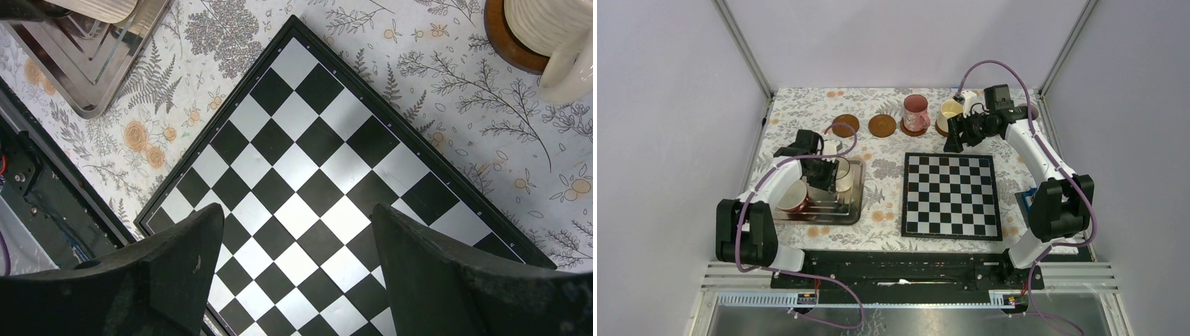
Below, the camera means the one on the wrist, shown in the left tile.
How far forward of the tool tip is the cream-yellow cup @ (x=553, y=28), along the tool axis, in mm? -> 117 mm
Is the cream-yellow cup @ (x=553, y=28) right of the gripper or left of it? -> right
